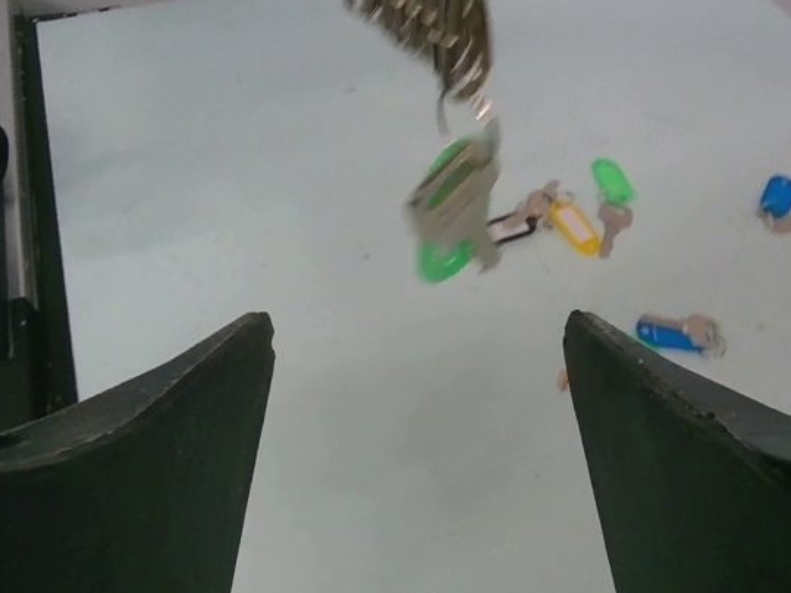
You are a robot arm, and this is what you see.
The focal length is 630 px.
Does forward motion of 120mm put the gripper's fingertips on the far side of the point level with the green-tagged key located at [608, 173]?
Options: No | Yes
No
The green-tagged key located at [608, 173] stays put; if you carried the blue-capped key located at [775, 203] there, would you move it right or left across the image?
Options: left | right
left
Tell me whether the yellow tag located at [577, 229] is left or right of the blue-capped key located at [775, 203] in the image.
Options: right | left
left
